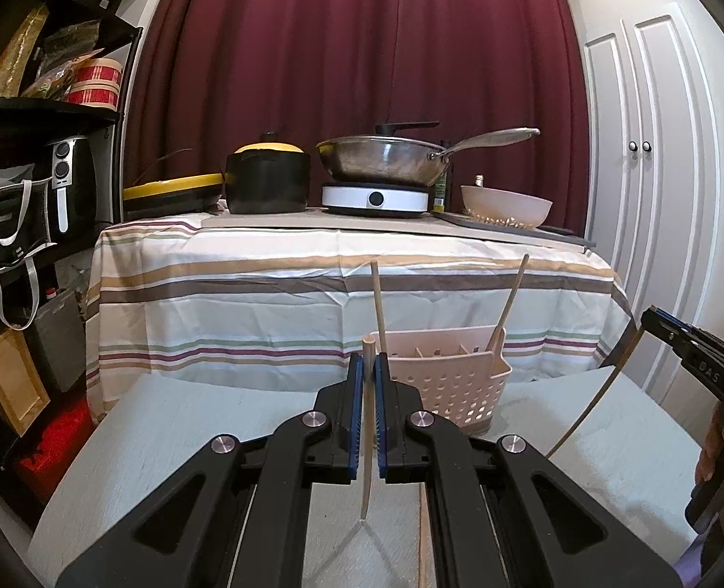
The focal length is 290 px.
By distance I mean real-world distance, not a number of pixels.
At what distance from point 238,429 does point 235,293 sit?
0.24m

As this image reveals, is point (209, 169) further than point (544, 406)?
Yes

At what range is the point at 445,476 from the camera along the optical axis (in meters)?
0.06

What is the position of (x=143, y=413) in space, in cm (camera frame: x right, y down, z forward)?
(-34.3, 18.7, 33.5)

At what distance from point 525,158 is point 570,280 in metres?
0.66

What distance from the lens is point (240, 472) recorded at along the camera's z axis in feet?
0.20

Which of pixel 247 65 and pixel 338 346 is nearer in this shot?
pixel 338 346

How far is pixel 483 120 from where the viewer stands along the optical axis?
87.0 cm

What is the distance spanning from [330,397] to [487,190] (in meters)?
0.60

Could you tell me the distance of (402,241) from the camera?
0.53m

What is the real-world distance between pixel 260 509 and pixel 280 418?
1.238ft

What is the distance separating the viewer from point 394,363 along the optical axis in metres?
0.30

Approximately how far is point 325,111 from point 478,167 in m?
0.57

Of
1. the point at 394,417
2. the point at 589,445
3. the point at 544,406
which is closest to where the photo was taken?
the point at 394,417

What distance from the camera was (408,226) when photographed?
1.836ft

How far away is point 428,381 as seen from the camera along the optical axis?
0.31 m

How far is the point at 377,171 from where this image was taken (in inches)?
22.01

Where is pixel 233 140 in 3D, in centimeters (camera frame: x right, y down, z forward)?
(-44.8, -53.1, 84.5)

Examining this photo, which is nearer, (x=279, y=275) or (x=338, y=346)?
(x=279, y=275)

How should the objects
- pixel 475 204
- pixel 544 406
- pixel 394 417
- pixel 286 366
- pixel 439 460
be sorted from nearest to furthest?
1. pixel 439 460
2. pixel 394 417
3. pixel 544 406
4. pixel 286 366
5. pixel 475 204

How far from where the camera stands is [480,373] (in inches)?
12.65

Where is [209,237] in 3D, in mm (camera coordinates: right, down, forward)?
(-291, -107, 500)

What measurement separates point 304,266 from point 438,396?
0.976ft
